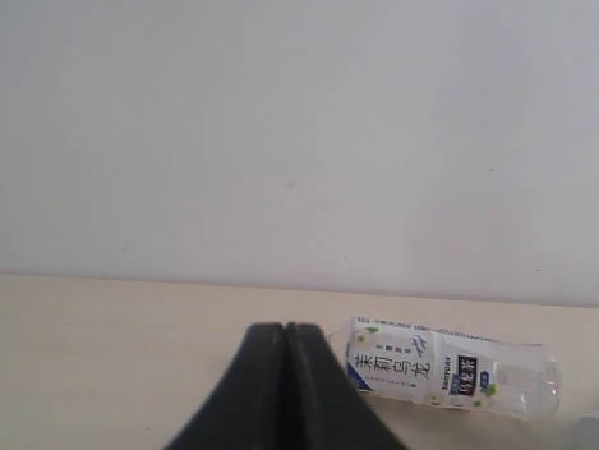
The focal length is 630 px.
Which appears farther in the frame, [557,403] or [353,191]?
[353,191]

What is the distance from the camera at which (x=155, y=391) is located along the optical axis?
51.1 cm

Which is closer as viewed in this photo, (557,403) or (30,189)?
(557,403)

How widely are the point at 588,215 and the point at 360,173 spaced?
284 mm

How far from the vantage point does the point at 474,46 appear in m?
0.665

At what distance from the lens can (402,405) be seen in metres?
0.538

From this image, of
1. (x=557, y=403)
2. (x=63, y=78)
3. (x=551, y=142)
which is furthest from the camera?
(x=551, y=142)

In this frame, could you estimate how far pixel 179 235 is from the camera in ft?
2.285

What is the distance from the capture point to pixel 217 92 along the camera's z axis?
0.646 metres

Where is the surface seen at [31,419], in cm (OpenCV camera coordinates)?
(-19.5, 14.1, 46.2)

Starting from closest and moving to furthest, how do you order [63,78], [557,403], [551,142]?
[557,403] → [63,78] → [551,142]

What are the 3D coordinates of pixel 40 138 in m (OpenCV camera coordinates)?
(-0.265, -0.088, 0.637)

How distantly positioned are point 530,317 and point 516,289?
58mm

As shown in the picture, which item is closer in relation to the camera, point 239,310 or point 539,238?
point 239,310

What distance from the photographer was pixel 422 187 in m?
0.719

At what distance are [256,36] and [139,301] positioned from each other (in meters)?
0.297

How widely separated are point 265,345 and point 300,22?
57.4cm

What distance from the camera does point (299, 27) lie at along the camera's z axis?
24.96 inches

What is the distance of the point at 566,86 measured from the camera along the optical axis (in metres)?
0.694

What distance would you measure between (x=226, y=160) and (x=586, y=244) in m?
0.448

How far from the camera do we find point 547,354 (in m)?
0.533

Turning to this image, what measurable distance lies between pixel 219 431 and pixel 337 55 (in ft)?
1.991

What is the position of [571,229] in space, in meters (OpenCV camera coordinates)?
(0.324, 0.005, 0.765)
